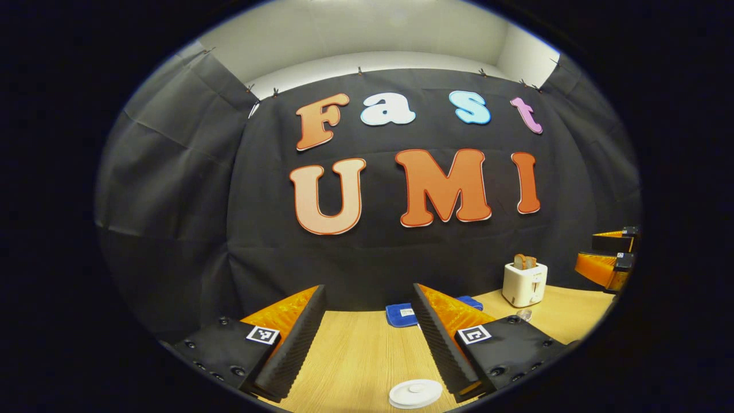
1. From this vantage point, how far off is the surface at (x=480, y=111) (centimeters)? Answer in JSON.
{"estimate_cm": 68.9}
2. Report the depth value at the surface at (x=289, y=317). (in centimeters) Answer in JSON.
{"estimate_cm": 8.5}
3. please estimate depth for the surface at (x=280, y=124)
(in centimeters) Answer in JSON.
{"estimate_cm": 79.8}
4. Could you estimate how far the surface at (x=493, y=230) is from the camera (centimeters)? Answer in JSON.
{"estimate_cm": 59.2}
